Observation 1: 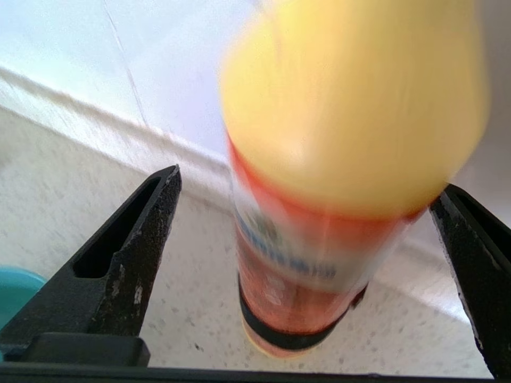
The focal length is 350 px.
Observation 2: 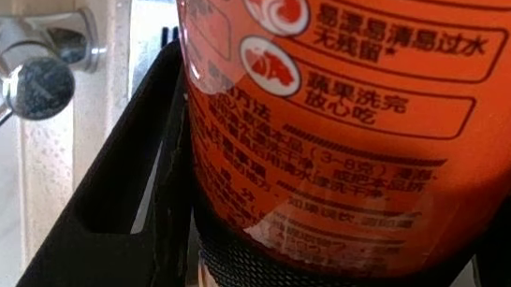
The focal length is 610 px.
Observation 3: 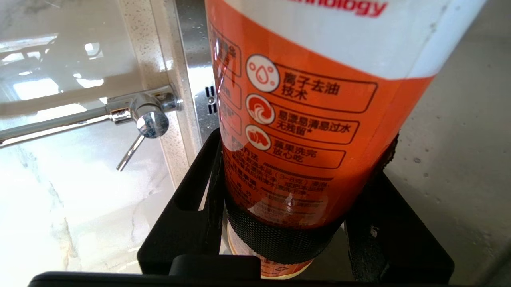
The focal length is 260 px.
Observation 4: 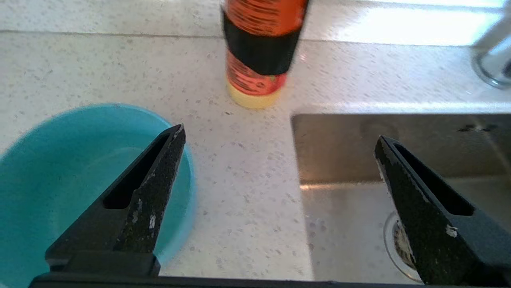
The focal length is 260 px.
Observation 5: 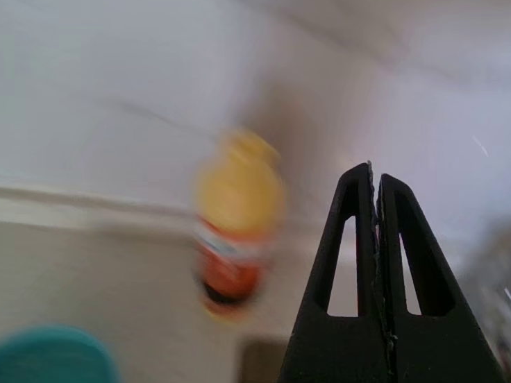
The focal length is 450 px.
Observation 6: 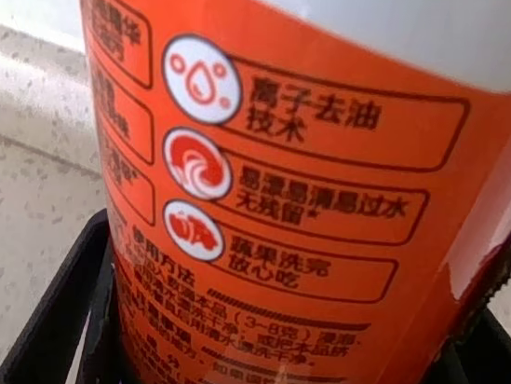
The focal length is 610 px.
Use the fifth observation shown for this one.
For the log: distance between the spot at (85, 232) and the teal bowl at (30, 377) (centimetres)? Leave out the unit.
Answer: 12.4
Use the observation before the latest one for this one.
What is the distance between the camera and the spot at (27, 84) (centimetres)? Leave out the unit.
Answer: 29.3
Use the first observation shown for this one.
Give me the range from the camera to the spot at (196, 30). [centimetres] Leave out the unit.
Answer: 18.4
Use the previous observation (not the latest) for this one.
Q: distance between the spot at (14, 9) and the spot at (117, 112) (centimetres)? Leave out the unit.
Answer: 7.5
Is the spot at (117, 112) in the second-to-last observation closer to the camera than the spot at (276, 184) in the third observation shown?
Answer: no
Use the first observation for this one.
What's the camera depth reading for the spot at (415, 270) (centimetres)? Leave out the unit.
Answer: 22.6
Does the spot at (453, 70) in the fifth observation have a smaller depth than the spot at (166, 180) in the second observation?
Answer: no
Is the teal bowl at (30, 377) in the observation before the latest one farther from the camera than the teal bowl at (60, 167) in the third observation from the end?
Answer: yes
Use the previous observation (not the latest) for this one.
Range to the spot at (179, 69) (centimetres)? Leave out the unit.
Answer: 27.4
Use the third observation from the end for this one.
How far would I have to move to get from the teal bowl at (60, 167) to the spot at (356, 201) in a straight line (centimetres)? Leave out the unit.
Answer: 38.9
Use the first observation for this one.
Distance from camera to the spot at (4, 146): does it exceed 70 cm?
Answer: no
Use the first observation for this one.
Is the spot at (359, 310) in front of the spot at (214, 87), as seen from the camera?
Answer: no
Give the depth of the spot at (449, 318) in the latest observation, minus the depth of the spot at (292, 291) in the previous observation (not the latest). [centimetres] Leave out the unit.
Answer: -36.7
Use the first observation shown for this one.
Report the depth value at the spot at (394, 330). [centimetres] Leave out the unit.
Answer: 23.8
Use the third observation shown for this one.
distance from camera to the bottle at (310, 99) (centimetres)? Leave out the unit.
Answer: 4.7
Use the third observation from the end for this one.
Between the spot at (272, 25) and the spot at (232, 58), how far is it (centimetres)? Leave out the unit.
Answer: 4.9
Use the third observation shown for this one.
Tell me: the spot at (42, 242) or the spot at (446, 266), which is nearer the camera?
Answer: spot at (446, 266)
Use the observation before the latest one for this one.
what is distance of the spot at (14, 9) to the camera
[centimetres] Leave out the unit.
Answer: 25.8
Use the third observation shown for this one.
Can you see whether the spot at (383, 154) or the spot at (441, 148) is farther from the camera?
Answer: spot at (441, 148)
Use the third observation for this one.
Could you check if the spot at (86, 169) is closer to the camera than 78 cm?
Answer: yes
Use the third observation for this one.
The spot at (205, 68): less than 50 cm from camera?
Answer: yes
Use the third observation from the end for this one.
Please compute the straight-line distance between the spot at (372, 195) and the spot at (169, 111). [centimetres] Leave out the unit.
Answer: 34.3
